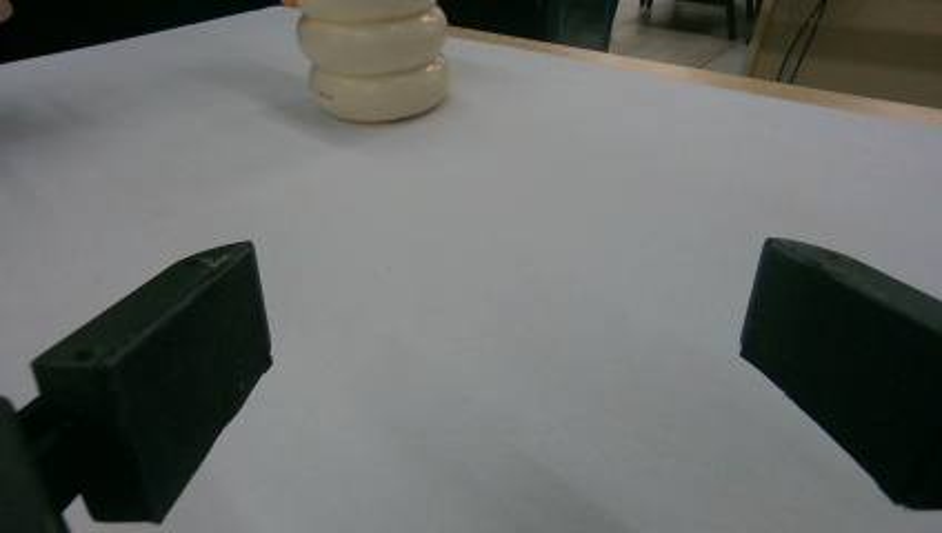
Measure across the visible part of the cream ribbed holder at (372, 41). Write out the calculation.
Real span ≈ 8.9 cm
Opposite edges: (312, 61), (445, 61)
Span in the image = 445 − 312 = 133 px
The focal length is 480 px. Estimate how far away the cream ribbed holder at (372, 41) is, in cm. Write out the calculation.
Depth = focal length × real span / span in the image = 480 × 8.9 / 133 = 32.1 cm
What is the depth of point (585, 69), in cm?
41.5
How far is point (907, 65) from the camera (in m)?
1.153
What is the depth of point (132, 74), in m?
0.443
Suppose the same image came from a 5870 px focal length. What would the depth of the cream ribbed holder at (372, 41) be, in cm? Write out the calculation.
Depth = focal length × real span / span in the image = 5870 × 8.9 / 133 = 392.8 cm
